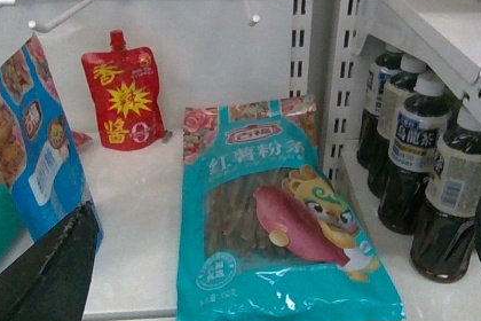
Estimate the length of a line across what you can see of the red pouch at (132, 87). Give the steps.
Real span: about 9.3 cm
Edge pixels: (92, 97), (158, 82)
Span in the image = sqrt((158 - 92)^2 + (97 - 82)^2) = 68 px
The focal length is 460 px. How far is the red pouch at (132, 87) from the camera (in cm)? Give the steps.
Depth = focal length * real span / span in the image = 460 * 9.3 / 68 = 62.9 cm
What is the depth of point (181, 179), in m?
0.616
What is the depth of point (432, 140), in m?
0.522
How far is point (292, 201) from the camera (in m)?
0.502
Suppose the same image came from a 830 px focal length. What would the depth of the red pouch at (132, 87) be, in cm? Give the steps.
Depth = focal length * real span / span in the image = 830 * 9.3 / 68 = 113.5 cm
